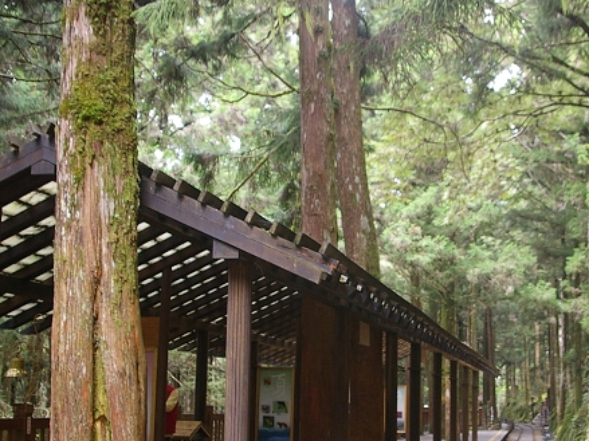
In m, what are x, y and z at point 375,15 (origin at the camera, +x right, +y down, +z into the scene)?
(1.88, -4.75, 18.75)

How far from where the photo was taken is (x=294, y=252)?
6801 millimetres

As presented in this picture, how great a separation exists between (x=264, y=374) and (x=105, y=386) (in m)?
9.62

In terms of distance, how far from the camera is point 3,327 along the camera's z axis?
10.4m

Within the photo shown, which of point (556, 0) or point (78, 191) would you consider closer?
point (78, 191)

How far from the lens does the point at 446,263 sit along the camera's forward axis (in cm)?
2972

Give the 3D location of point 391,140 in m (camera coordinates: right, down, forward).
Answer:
(2.55, -2.11, 21.07)

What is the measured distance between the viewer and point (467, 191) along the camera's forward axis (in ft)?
80.9

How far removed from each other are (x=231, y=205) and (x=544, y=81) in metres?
13.2

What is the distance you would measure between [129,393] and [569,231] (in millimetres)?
24632

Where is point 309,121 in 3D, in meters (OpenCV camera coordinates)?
(0.23, -1.52, 12.43)

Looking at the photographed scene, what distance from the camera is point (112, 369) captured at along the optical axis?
20.0ft

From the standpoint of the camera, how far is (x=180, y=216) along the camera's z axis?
271 inches

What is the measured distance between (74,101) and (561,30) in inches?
493

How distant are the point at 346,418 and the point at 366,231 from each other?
487 centimetres

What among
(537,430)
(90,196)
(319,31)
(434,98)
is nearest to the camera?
(90,196)

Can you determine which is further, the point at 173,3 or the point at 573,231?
the point at 573,231

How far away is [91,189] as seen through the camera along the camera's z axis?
634 cm

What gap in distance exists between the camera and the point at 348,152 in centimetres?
1439

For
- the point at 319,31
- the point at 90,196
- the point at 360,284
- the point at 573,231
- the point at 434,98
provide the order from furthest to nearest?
the point at 573,231 → the point at 434,98 → the point at 319,31 → the point at 360,284 → the point at 90,196

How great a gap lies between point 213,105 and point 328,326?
19.8 meters

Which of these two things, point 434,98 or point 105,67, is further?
point 434,98

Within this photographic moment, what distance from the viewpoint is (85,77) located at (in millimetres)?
6566
